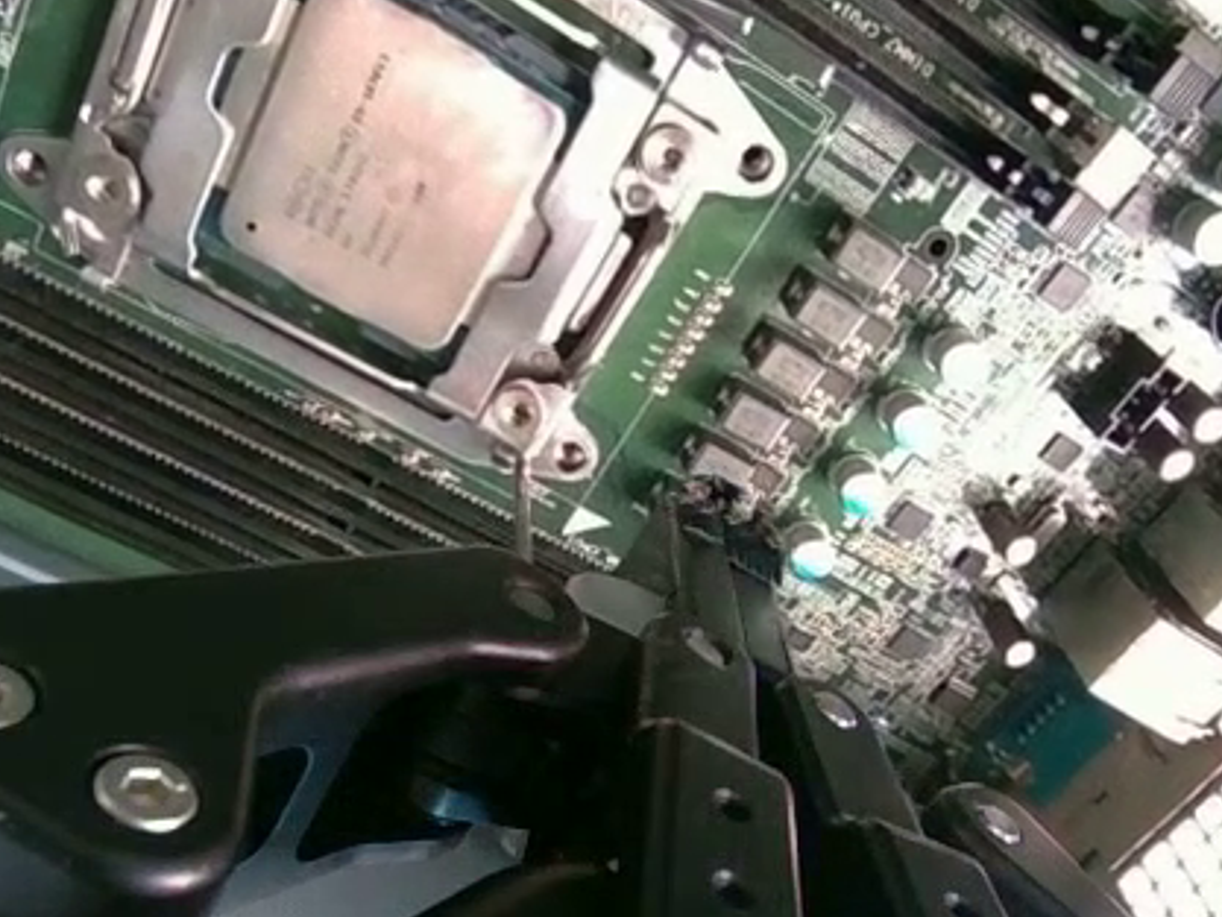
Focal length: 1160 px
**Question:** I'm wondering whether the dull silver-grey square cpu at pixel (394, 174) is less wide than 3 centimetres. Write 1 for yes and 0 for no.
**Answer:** 0

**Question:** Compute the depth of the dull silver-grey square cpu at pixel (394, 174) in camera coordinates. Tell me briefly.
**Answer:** Measured from the camera, the dull silver-grey square cpu at pixel (394, 174) is 6.6 inches away.

